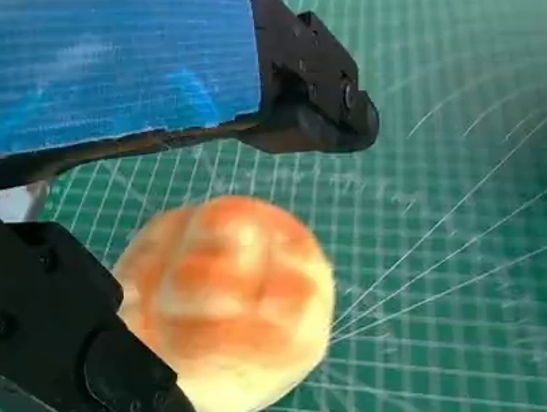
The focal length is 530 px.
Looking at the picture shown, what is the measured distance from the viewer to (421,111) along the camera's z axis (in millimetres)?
267

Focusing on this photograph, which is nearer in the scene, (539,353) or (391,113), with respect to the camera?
(539,353)

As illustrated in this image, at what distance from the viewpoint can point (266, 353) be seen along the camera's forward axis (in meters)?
0.15

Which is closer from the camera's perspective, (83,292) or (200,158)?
(83,292)

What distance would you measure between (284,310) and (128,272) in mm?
52

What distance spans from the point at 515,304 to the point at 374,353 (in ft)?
0.19

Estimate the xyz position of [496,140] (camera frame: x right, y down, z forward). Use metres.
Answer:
(0.106, -0.031, 0.252)

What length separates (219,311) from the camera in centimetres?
15.4

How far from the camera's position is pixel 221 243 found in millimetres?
167

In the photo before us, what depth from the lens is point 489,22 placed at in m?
0.31

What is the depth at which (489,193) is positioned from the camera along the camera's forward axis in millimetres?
233

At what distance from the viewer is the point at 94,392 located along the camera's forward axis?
0.278 feet

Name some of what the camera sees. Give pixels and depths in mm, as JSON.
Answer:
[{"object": "bun", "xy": [226, 300], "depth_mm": 155}]

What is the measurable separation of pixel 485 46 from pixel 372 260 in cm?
15.8

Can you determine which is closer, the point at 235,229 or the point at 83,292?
the point at 83,292

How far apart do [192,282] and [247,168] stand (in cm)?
10.1

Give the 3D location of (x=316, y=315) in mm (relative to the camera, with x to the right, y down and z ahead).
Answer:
(13, 34, 165)

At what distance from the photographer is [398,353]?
0.627 feet
